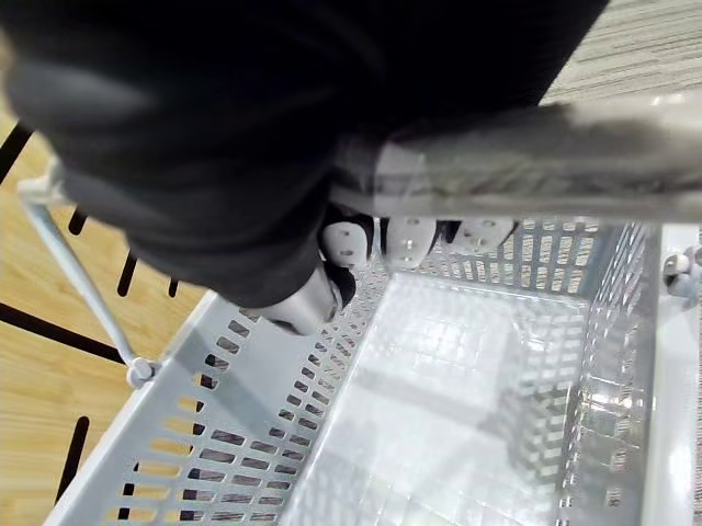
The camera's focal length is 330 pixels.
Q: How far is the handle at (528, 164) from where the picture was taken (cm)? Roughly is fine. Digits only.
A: 5
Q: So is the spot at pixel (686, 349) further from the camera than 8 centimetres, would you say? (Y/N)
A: Y
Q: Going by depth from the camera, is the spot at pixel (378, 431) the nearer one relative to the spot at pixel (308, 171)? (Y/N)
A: N
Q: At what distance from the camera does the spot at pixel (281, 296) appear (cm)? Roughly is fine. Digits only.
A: 9
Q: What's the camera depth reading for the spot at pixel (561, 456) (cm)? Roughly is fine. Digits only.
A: 25
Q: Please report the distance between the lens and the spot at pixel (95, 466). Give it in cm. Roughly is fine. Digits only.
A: 17
